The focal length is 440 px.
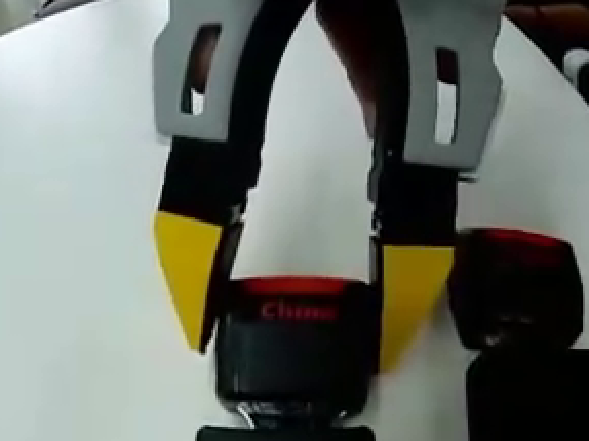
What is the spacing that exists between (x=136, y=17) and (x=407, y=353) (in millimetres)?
492

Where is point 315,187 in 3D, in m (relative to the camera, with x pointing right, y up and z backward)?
(0.010, 0.016, -0.213)

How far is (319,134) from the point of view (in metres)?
0.246

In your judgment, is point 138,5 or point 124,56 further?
point 138,5

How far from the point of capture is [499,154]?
23.6 cm

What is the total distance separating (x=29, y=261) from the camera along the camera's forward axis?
192 millimetres

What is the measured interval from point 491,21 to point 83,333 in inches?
7.23

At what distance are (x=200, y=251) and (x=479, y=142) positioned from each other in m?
0.087

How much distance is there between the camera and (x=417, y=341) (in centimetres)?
15.2

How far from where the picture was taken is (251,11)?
11.5cm

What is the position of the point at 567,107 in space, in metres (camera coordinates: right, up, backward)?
(0.212, 0.106, -0.290)

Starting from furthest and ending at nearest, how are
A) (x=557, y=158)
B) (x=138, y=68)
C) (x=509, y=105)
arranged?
(x=138, y=68)
(x=509, y=105)
(x=557, y=158)

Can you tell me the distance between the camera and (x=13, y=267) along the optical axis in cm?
19.1

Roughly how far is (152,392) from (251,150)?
0.091m

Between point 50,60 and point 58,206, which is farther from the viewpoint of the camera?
point 50,60

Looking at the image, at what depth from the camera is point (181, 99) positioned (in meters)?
0.123

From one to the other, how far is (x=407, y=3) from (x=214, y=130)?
65 mm

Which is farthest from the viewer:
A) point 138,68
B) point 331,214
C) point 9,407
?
point 138,68

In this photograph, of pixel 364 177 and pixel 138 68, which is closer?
pixel 364 177

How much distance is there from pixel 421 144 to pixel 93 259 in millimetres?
152

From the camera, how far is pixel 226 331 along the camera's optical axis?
130 millimetres

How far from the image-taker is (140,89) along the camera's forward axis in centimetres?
30.7

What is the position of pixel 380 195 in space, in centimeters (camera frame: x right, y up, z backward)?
(2.4, 0.8, -12.2)
